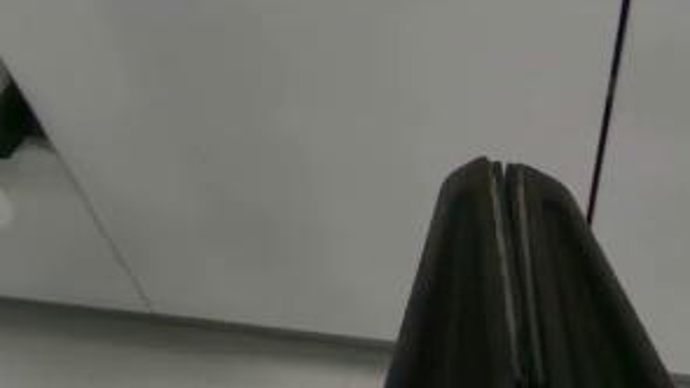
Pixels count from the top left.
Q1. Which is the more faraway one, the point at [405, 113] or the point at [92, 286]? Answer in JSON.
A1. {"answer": "point at [92, 286]"}

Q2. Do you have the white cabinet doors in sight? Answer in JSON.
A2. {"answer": true}

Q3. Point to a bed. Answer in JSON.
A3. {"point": null}

